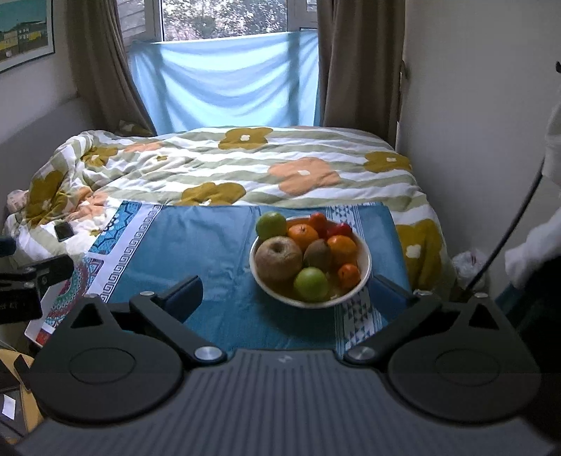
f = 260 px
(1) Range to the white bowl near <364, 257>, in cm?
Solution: ~42.9cm.
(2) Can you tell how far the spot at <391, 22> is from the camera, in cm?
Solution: ~112.7cm.
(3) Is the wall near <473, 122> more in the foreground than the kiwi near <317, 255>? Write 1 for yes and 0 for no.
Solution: 0
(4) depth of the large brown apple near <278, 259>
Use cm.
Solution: ~37.8cm.
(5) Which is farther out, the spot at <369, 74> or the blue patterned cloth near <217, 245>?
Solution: The spot at <369, 74>.
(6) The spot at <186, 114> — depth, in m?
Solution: ~1.703m.
